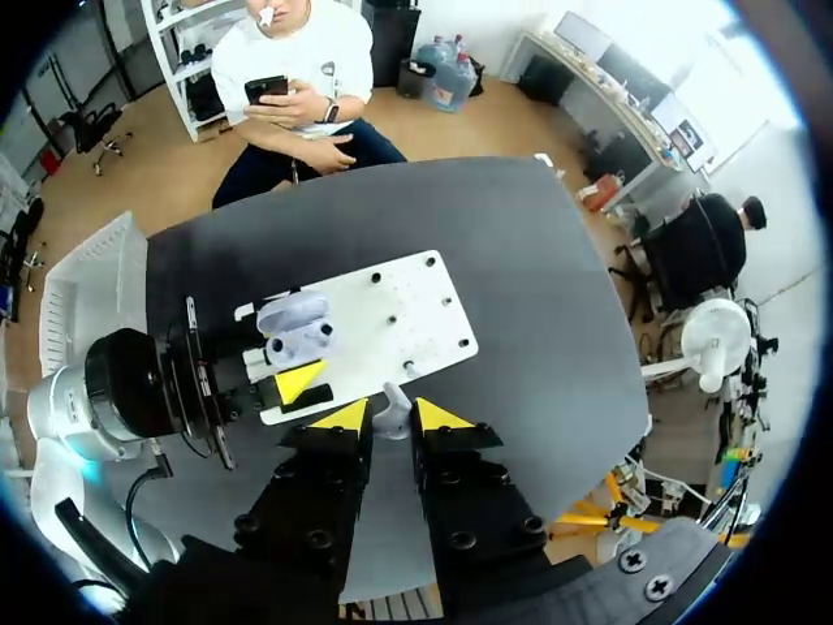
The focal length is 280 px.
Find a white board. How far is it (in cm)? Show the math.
Position in the image: (430, 335)
Edges: (334, 277), (373, 393)
Size in pixels = √((373 − 334)² + (393 − 277)²) = 122 px
True size ≈ 15.8 cm
Depth = focal length × true size ÷ size in pixels = 280 × 15.8 ÷ 122 = 36.3 cm
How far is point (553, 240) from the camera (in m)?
0.449
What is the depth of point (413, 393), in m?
0.337
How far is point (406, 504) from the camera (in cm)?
29.2
